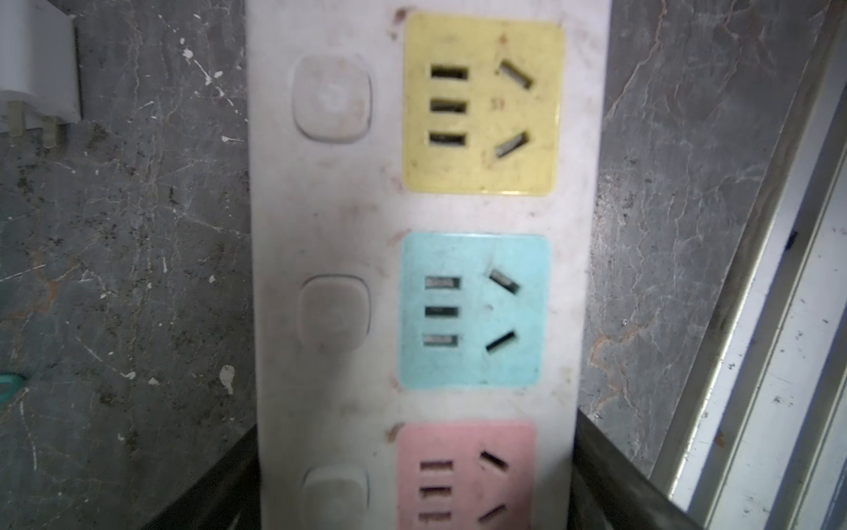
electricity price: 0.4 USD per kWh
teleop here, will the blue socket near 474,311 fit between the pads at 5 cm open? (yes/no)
Yes
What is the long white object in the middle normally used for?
It is used to supply electricity to several plugged-in devices at once.
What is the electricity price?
0.4 USD per kWh
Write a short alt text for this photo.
A worn white strip with colorful panels and square buttons seen from above on a scuffed gray surface.
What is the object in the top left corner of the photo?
It is a white plug or power adapter with metal prongs.
